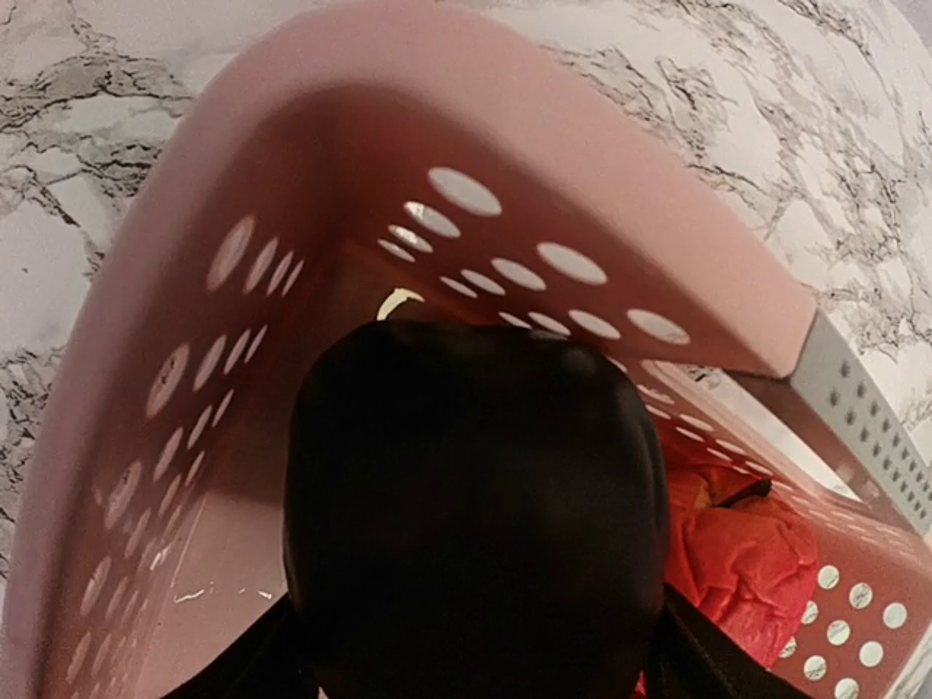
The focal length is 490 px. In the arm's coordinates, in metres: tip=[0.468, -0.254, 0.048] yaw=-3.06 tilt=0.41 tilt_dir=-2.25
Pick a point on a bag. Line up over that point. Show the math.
Bag: at (476, 517)
Spot straight below the gripper: (438, 531)
Gap right in the image ≈ -0.007 m, after correcting for the viewing angle (in raw pixels, the point is right of the landing spot)
Gap up in the image ≈ 0.036 m
Image right, in the arm's axes = (cos(yaw), sin(yaw)) = (cos(-3.06), sin(-3.06)) = (-0.997, -0.082)
Image up, in the arm's axes = (-sin(yaw), cos(yaw)) = (0.082, -0.997)
Move = gap right × image right + gap up × image up = -0.007 × (-0.997, -0.082) + 0.036 × (0.082, -0.997) = (0.010, -0.035) m
New position = tip + move = (0.468, -0.254) + (0.010, -0.035) = (0.478, -0.289) m
Length of the move = √(0.010² + (-0.035)²) = 0.036 m
Lined up already (within 0.02 m)? 0.036 ≥ 0.02, so no
